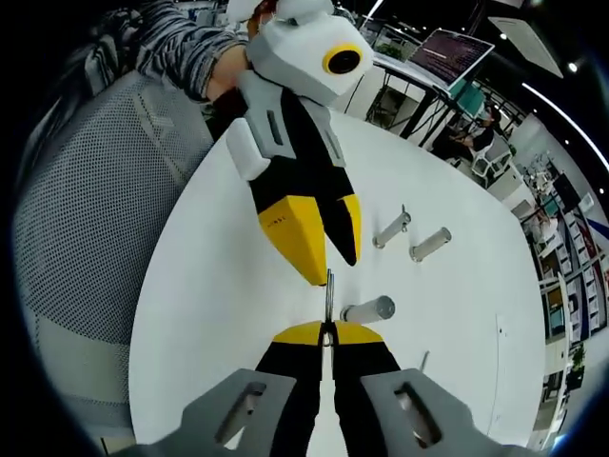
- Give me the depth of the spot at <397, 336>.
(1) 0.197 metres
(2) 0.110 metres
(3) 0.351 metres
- (1) 0.197 metres
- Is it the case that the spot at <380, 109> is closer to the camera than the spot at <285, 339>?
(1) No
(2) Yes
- (1) No
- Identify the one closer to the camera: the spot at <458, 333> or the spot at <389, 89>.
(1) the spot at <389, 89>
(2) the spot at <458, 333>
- (2) the spot at <458, 333>
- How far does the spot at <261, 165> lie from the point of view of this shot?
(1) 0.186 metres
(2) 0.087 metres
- (2) 0.087 metres
